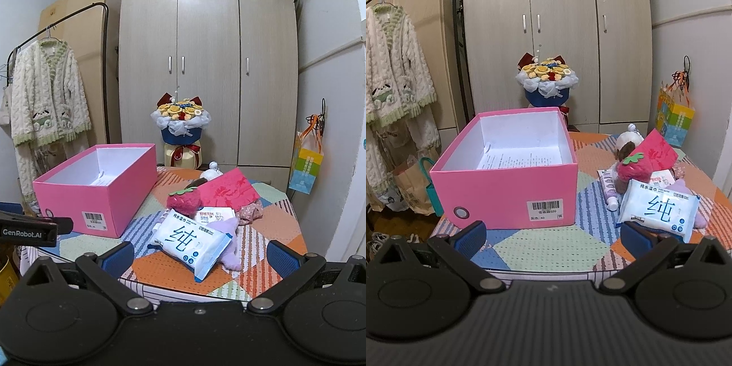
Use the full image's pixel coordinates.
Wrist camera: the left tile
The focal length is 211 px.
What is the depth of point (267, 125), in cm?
112.0
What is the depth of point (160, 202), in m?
0.499
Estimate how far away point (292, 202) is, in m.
1.248
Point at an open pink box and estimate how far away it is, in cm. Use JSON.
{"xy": [97, 197], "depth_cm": 32.6}
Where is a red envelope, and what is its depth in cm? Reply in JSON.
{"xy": [227, 190], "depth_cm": 45.0}
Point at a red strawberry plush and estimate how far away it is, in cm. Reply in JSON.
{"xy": [183, 199], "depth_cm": 37.4}
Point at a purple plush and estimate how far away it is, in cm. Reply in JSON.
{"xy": [229, 259], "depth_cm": 30.7}
